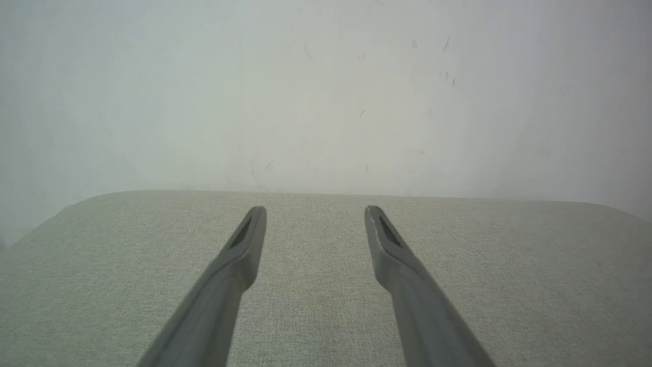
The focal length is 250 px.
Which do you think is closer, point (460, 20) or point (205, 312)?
point (205, 312)

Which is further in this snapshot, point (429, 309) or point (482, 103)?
point (482, 103)

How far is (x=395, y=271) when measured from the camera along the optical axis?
0.08 m

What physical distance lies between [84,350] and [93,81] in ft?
1.81

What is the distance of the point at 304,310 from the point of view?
0.741ft

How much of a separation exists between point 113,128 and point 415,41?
0.67 meters

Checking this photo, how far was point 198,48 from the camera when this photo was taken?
483 millimetres

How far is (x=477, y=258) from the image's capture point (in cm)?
30.1

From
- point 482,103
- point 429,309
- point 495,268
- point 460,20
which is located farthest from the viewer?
point 482,103

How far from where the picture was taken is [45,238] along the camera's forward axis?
0.32m

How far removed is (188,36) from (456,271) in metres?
0.60

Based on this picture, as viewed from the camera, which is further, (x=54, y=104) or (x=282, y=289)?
(x=54, y=104)

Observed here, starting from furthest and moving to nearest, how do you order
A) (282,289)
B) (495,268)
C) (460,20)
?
(460,20)
(495,268)
(282,289)

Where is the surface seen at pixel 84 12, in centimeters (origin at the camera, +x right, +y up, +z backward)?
(-45.2, 34.4, -43.8)

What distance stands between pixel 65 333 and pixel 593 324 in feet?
1.57

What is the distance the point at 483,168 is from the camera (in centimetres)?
63.4

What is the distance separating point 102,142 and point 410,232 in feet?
2.23

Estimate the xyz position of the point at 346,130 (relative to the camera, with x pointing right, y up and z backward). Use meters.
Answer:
(0.050, 0.149, -0.575)

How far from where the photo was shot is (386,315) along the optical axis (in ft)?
0.74

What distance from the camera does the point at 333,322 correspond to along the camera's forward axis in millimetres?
216

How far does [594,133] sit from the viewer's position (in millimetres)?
600

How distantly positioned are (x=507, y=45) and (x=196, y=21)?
2.066 ft

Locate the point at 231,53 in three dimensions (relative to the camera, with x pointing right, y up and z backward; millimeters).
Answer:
(-187, 282, -492)
